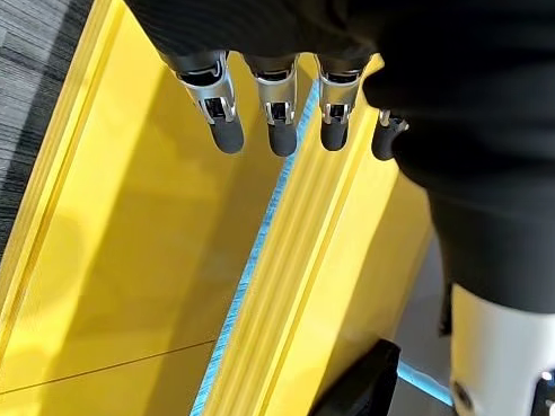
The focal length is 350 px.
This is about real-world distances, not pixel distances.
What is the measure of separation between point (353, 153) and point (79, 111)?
334mm

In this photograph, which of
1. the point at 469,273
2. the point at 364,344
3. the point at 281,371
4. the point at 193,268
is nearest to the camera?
the point at 469,273

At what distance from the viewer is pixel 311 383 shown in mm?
262

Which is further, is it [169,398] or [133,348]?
[169,398]

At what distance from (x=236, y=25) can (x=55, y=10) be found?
0.613m

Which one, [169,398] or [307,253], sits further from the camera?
[169,398]

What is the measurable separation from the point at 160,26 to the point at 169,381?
68.7 cm

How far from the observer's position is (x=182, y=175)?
549mm

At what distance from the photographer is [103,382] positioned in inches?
20.37

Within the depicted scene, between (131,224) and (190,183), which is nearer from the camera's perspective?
(131,224)

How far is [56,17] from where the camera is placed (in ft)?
1.823

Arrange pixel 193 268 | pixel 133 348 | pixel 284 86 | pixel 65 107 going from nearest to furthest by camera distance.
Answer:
pixel 284 86
pixel 65 107
pixel 133 348
pixel 193 268

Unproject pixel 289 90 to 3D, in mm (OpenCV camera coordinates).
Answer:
(5, -50, 153)

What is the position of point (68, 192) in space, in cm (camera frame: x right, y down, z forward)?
(-23.1, -1.7, 41.4)

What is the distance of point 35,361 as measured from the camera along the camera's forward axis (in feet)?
1.404

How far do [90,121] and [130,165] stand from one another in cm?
7.0

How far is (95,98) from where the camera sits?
0.419 meters

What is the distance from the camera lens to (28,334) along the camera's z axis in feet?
1.357

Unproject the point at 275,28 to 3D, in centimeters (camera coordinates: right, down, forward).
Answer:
(0.0, -4.1, 8.3)

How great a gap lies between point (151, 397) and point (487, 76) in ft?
2.329

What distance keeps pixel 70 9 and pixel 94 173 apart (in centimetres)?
30.4

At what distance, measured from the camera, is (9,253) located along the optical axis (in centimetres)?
41.0

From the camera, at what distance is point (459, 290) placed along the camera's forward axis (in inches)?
2.49
